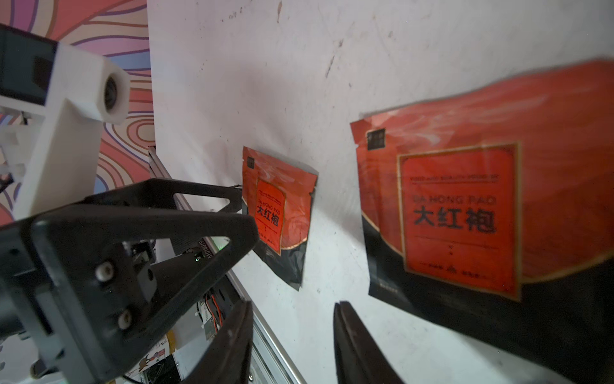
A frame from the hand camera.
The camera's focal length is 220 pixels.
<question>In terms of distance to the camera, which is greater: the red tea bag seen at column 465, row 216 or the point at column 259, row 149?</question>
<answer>The point at column 259, row 149, I'd say.</answer>
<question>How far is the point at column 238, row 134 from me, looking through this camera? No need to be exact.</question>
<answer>Roughly 8 inches.</answer>
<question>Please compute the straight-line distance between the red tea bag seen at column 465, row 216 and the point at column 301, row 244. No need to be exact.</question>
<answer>Estimated: 4 inches.</answer>
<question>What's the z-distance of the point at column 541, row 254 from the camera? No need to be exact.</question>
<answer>It's roughly 3 inches from the lens.</answer>
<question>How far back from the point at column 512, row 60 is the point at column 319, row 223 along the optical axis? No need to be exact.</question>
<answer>About 3 inches further away.</answer>
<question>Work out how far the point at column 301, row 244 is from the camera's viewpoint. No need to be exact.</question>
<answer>About 6 inches.</answer>
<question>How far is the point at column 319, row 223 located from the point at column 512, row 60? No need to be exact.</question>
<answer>Best guess: 4 inches.</answer>
